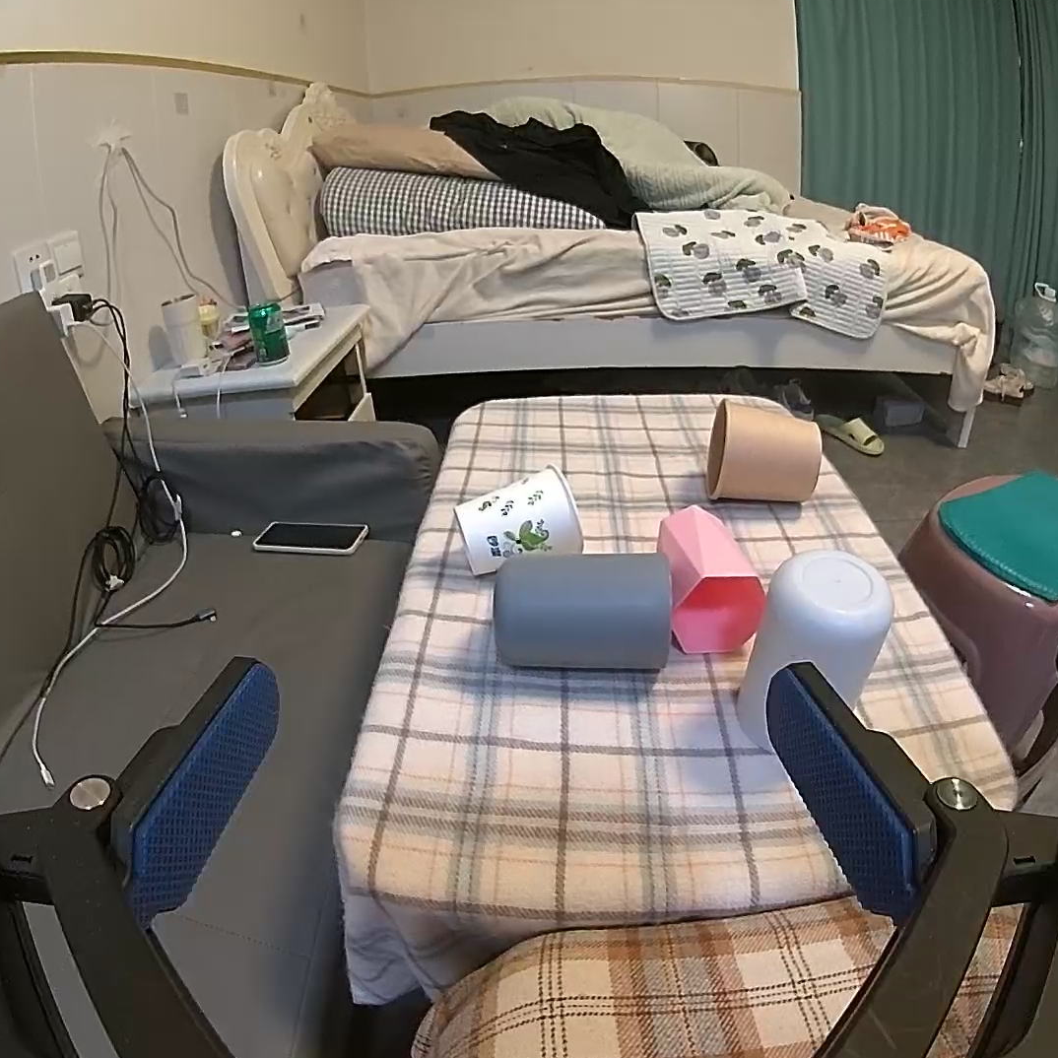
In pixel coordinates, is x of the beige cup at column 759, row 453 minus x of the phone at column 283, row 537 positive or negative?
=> positive
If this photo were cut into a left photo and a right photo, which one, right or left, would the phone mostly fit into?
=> left
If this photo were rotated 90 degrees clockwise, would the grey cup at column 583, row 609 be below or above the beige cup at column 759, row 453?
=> above
